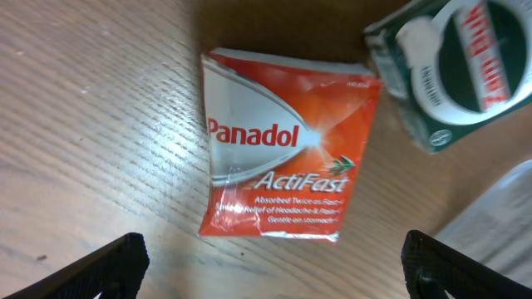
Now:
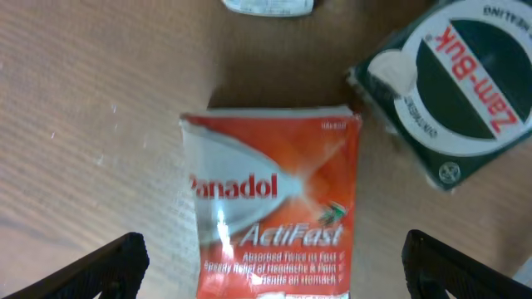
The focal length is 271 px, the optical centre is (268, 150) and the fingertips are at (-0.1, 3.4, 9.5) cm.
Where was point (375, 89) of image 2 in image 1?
[399, 53]
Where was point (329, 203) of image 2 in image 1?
[340, 156]
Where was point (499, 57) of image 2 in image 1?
[510, 41]
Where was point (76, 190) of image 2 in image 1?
[54, 121]
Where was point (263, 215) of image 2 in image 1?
[280, 163]
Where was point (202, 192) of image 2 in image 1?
[223, 136]
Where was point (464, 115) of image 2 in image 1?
[467, 89]
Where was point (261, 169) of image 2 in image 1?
[286, 120]
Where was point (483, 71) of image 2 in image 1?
[495, 50]
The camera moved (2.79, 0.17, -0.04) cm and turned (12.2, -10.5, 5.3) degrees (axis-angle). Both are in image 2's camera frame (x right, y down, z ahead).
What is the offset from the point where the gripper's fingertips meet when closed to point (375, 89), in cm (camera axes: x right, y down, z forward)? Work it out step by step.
Same point in image 1: (399, 53)
Lens distortion: small
Corrected for the turn = (399, 53) rotated by (-12.2, 10.5, -5.3) degrees = (449, 93)
Parallax in x = 449 - 375 = 74 px
Pixels from centre = 449 - 268 = 181 px
Depth = (focal length × move right - pixels from centre × move ahead) / parallax = (271 × 2.79 - 181 × (-0.04)) / 74 = (756.09 - (-7.24)) / 74 = 763.33 / 74 = 10.3 cm
Right of the camera = (x - centre x) × depth / focal length = (375 - 268) × 10.3 / 271 = 4.1 cm
Down from the camera = (y - centre y) × depth / focal length = (89 - 150) × 10.3 / 271 = -2.3 cm
Offset = (right, down, depth) - fingertips = (4.1, -2.3, 10.3) - (-0.1, 3.4, 9.5) = (4.2, -5.7, 0.8) cm
If I closed now, would that point be between the fingertips? no
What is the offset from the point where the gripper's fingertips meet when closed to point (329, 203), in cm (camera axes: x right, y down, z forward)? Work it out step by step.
Same point in image 1: (340, 156)
Lens distortion: small
Corrected for the turn = (340, 156) rotated by (-12.2, 10.5, -5.3) degrees = (403, 208)
Parallax in x = 403 - 329 = 74 px
Pixels from centre = 403 - 268 = 135 px
Depth = (focal length × move right - pixels from centre × move ahead) / parallax = (271 × 2.79 - 135 × (-0.04)) / 74 = (756.09 - (-5.4)) / 74 = 761.49 / 74 = 10.3 cm
Right of the camera = (x - centre x) × depth / focal length = (329 - 268) × 10.3 / 271 = 2.3 cm
Down from the camera = (y - centre y) × depth / focal length = (203 - 150) × 10.3 / 271 = 2.0 cm
Offset = (right, down, depth) - fingertips = (2.3, 2.0, 10.3) - (-0.1, 3.4, 9.5) = (2.4, -1.4, 0.8) cm
If I closed now, would that point be between the fingertips? maybe
